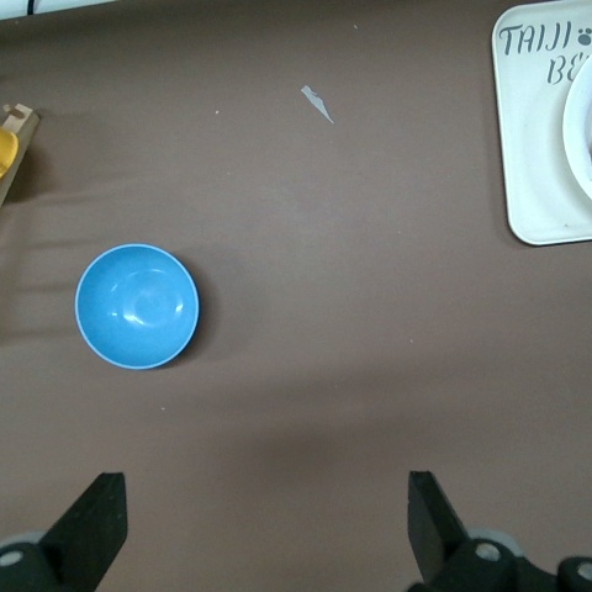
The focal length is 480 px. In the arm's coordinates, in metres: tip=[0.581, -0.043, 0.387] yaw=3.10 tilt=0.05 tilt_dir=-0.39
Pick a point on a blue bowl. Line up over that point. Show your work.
Blue bowl: pixel (137, 299)
Going straight down, the gripper lands at: (307, 331)
Error right in the image ≈ -0.194 m
Error up in the image ≈ 0.041 m
Image right, in the arm's axes = (cos(yaw), sin(yaw)) = (cos(3.10), sin(3.10)) = (-0.999, 0.042)
Image up, in the arm's axes = (-sin(yaw), cos(yaw)) = (-0.042, -0.999)
Move = error right × image right + error up × image up = -0.194 × (-0.999, 0.042) + 0.041 × (-0.042, -0.999) = (0.192, -0.049) m
Target = tip + move = (0.581, -0.043) + (0.192, -0.049) = (0.773, -0.092) m
Distance to move = √(0.192² + (-0.049)²) = 0.198 m
Lined up before moving (within 0.02 m)? 0.198 ≥ 0.02, so no
